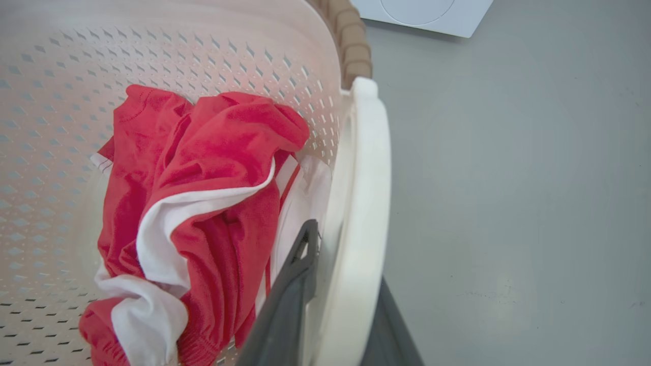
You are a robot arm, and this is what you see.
the camera and the spot at (148, 313) less than 31 cm apart?
[1] Yes
[2] No

[1] Yes

What's the z-distance of the spot at (167, 116) from the camera?
[1] 83.0 cm
[2] 51.6 cm
[3] 32.1 cm
[4] 19.9 cm

[4] 19.9 cm

distance from camera to the spot at (262, 201)?
[1] 25.1 cm
[2] 16.2 cm
[3] 10.5 cm

[2] 16.2 cm

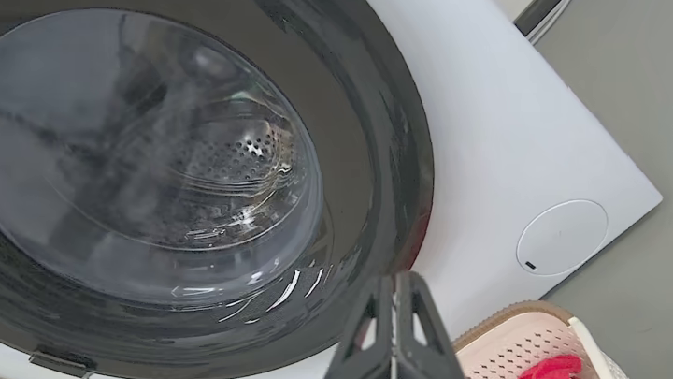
the camera and the spot at (611, 332) less than 30 cm apart?
[1] No
[2] Yes

[1] No

What's the z-distance of the spot at (146, 191) from the camera?
[1] 23.8 cm
[2] 49.0 cm

[2] 49.0 cm

distance from camera to the spot at (659, 242)?
[1] 225.5 cm
[2] 23.1 cm
[3] 49.3 cm
[4] 105.4 cm

[3] 49.3 cm

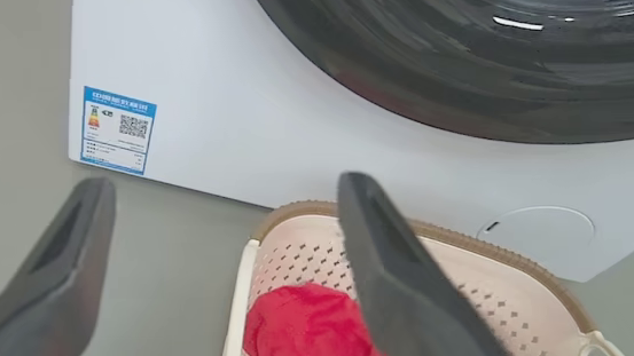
the camera and the spot at (222, 267) less than 31 cm apart?
[1] No
[2] Yes

[1] No

What's the z-distance of the spot at (150, 0) from the camera?
[1] 30.4 cm
[2] 43.7 cm

[2] 43.7 cm

distance from camera to the spot at (498, 111)?
[1] 91.3 cm
[2] 342.3 cm
[3] 176.8 cm
[4] 47.1 cm

[4] 47.1 cm

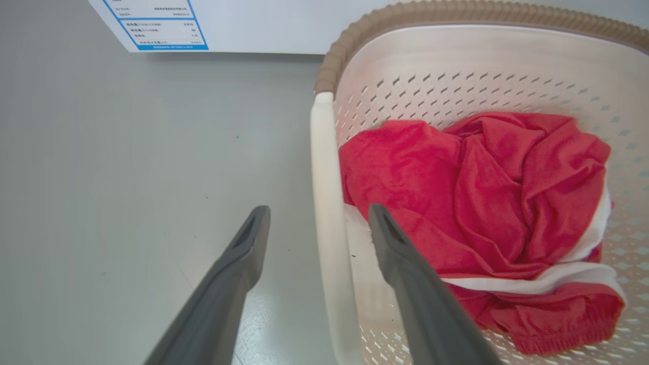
the camera and the spot at (366, 182) less than 30 cm apart?
[1] Yes
[2] No

[1] Yes

What's the z-distance of the spot at (521, 323) from the camera?
[1] 18.7 cm
[2] 11.1 cm

[1] 18.7 cm

distance from camera to the spot at (379, 195)?
[1] 13.1 cm
[2] 22.6 cm

[2] 22.6 cm

